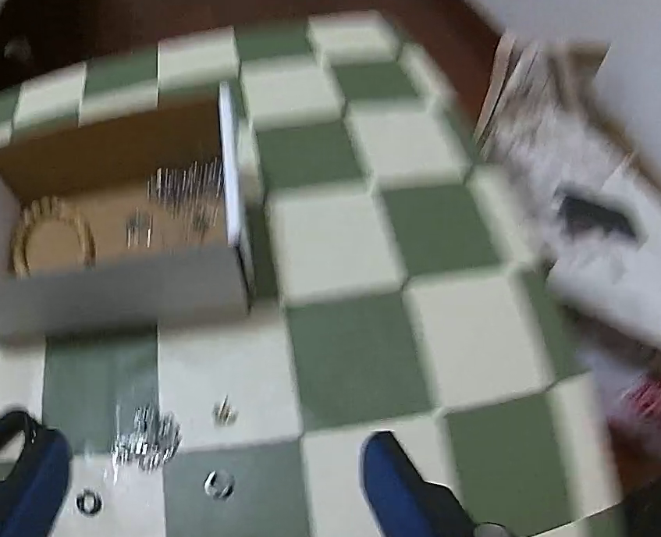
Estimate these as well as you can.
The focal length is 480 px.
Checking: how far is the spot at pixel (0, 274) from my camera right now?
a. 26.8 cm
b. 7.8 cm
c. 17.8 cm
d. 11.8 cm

a.

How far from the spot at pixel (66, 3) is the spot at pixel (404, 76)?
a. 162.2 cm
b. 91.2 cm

a.

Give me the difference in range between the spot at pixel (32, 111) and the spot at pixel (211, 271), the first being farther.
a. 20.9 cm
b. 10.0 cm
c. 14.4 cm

c.

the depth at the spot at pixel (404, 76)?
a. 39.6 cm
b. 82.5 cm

a.

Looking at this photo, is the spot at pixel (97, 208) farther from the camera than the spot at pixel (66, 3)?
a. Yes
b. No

b.

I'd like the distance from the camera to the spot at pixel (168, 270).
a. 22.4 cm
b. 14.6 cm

a.

